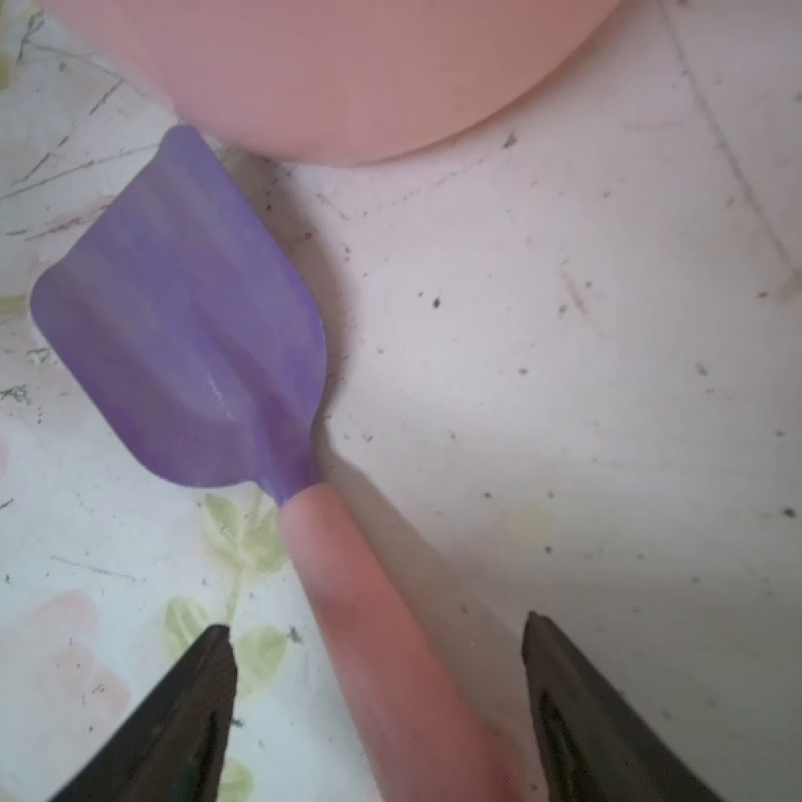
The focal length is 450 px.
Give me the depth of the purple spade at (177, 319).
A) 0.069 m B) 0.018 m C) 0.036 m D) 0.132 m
D
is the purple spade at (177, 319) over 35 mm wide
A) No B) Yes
B
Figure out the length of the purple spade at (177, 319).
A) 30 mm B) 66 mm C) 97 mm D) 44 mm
C
